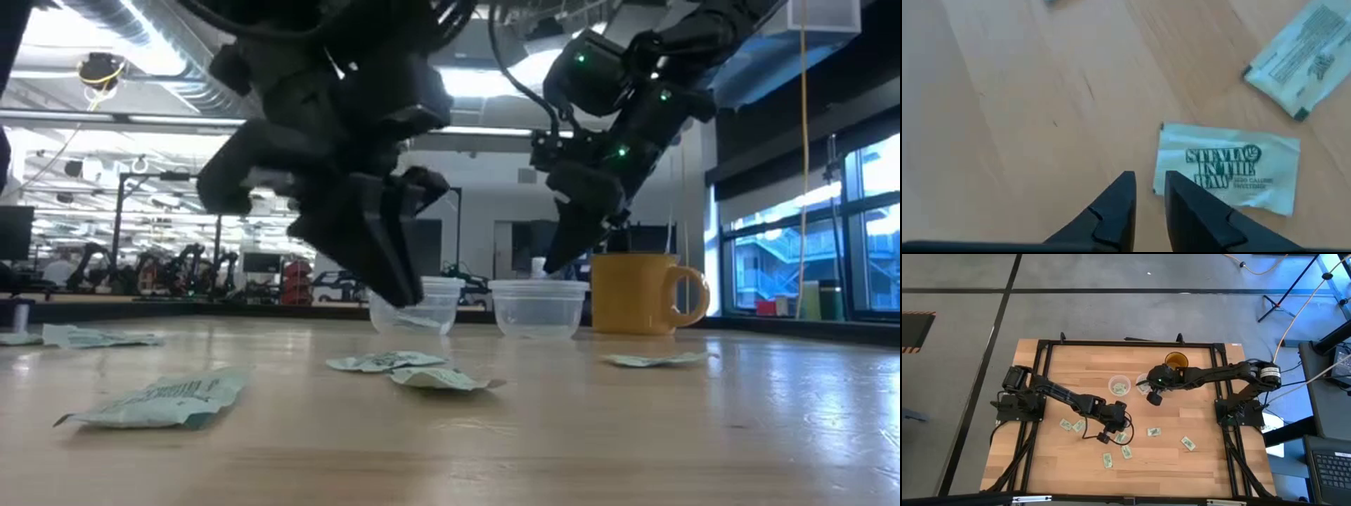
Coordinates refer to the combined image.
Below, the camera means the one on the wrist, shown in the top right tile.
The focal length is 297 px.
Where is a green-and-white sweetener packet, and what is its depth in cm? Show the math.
Pixel: (1227, 167)
Edges: (1157, 155), (1297, 177)
Size in the image = sqrt((1297 - 1157)**2 + (177 - 155)**2) = 142 px
Physical size ~ 6.1 cm
Distance = focal length * physical size / size in the image = 297 * 6.1 / 142 = 12.8 cm
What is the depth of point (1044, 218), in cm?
14.1
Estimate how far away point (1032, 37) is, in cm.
15.9
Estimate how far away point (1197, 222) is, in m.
0.070
